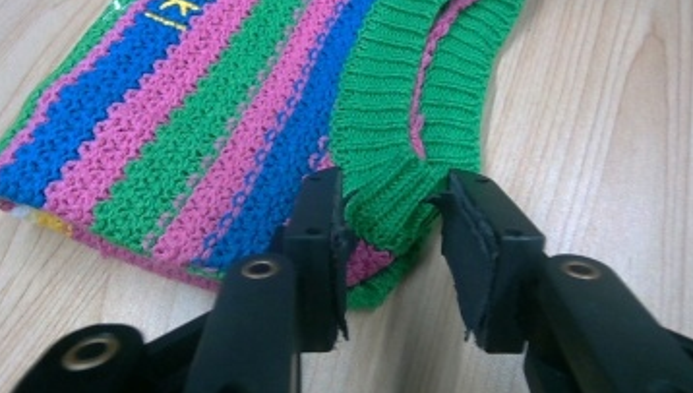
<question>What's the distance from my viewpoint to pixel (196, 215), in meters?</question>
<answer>around 0.122 m</answer>
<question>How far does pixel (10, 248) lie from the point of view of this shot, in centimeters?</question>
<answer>around 13.9 cm</answer>
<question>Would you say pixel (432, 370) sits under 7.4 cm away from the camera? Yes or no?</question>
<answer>no</answer>
